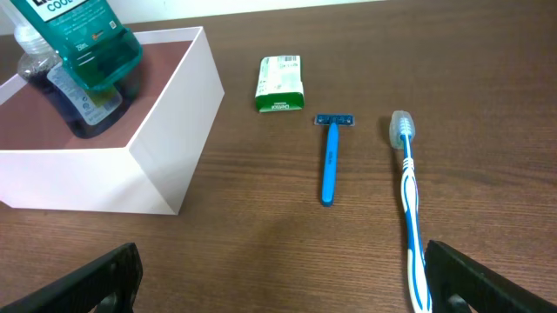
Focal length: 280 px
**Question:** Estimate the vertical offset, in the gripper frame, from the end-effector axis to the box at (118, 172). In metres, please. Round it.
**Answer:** In the gripper frame, the vertical correction needed to align with the box at (118, 172) is 0.03 metres down.

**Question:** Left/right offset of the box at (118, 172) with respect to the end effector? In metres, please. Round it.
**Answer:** My estimate is 0.12 metres to the left.

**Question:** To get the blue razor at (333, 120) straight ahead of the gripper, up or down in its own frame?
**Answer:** In gripper coordinates, pointing straight at the blue razor at (333, 120) requires the gripper to move down.

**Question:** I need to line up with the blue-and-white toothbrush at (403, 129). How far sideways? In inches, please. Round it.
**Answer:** From here, 5 inches to the right.

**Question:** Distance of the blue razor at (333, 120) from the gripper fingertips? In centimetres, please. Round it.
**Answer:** 24 centimetres in a straight line.

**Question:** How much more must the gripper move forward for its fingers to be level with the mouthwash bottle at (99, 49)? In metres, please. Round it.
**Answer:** The mouthwash bottle at (99, 49) is 0.22 metres ahead.

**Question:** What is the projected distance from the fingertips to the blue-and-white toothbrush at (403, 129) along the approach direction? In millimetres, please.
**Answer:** Looks like 184 millimetres.

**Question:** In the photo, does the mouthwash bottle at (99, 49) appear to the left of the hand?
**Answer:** yes

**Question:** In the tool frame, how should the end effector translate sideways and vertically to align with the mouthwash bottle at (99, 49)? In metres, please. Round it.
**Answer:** The gripper should go 0.17 metres to the left and 0.05 metres up.

